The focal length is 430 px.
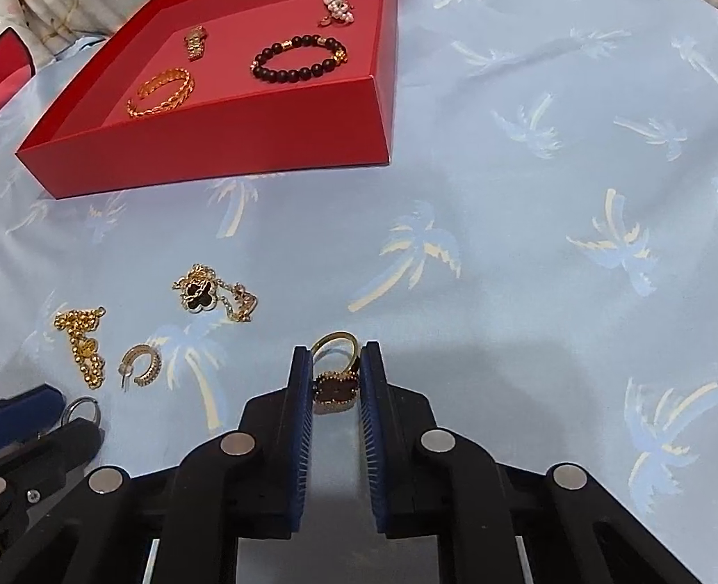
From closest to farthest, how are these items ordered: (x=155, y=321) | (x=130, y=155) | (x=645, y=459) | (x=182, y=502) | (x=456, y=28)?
(x=182, y=502), (x=645, y=459), (x=155, y=321), (x=130, y=155), (x=456, y=28)

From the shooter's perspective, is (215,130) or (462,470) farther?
(215,130)

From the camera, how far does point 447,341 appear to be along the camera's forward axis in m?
0.144

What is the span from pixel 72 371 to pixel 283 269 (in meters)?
0.107

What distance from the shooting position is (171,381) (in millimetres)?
151

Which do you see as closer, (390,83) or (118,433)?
(118,433)

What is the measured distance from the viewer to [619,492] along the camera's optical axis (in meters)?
0.103

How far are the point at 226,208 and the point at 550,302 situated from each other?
0.502 ft

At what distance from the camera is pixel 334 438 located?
0.429 ft

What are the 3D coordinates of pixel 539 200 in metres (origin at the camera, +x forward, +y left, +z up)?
(0.174, -0.079, 0.038)

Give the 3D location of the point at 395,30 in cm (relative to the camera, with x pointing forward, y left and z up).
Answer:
(24.5, -2.6, 17.0)

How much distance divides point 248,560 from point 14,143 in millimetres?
467

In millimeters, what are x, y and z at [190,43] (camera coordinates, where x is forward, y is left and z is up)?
(312, 147, 216)

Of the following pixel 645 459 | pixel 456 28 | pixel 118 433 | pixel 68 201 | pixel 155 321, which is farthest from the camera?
pixel 456 28

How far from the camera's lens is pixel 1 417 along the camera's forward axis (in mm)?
113

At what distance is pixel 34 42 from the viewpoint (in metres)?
0.416

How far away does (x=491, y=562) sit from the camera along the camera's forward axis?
0.054 metres

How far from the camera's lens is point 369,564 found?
10.6 cm

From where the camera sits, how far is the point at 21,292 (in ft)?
0.637

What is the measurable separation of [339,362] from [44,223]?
0.230 metres

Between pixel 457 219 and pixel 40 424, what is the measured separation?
0.191 meters

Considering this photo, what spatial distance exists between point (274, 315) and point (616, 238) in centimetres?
14.2

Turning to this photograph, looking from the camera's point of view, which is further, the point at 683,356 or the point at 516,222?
the point at 516,222
